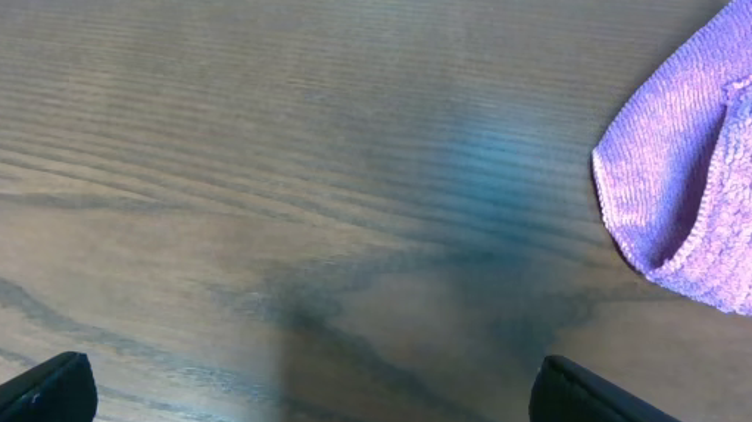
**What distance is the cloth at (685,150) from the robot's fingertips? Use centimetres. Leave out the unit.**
21.5

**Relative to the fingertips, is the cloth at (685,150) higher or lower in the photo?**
higher

